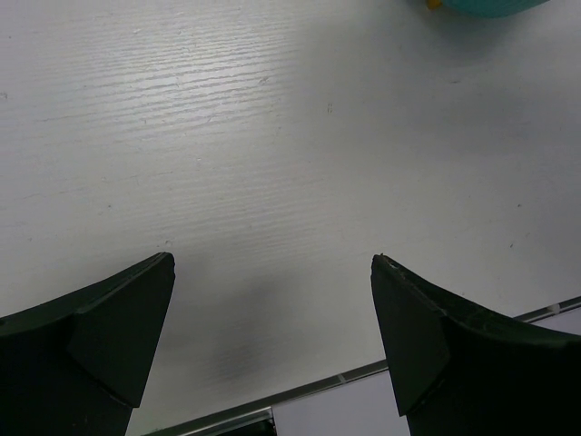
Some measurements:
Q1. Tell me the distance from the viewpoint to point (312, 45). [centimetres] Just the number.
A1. 23.8

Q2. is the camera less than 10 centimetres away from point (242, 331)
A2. No

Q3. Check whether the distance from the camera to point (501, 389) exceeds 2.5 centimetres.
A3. Yes

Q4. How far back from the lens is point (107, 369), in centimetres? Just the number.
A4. 9.6

